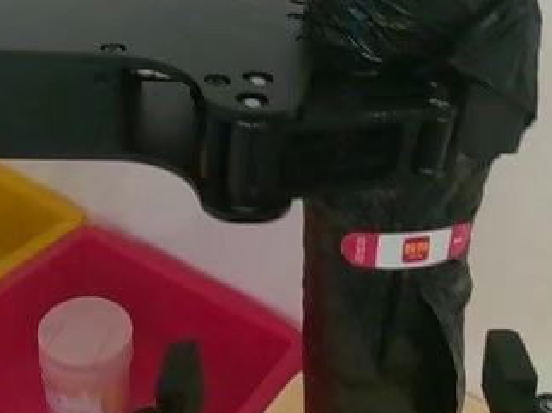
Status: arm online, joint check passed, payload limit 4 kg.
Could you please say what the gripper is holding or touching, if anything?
The black plastic-wrapped item is between the gripper's fingers, but they don't appear to be touching it.

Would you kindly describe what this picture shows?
A black mechanical arm or bracket is seen beside a black plastic-wrapped item with a pink and white label, with a red bin, part of a yellow bin and a pale-lidded container nearby.

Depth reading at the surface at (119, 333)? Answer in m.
0.370 m

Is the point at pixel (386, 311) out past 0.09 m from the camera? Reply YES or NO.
YES

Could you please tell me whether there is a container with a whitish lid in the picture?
Yes, there is.

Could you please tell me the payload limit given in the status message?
It is 4 kg.

